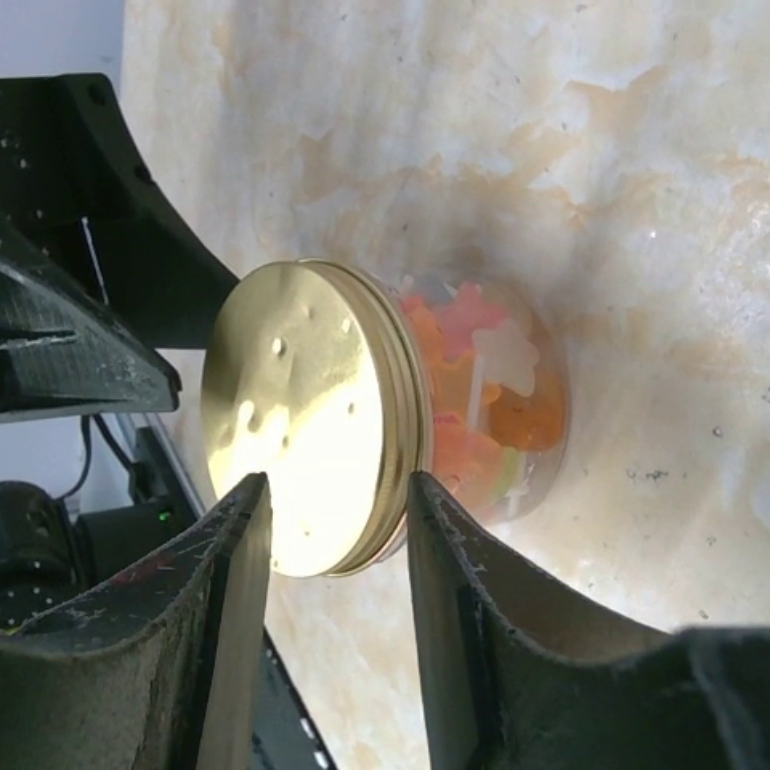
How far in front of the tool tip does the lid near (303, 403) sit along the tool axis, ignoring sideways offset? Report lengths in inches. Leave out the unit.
1.1
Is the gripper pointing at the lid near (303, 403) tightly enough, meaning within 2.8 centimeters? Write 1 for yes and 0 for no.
1
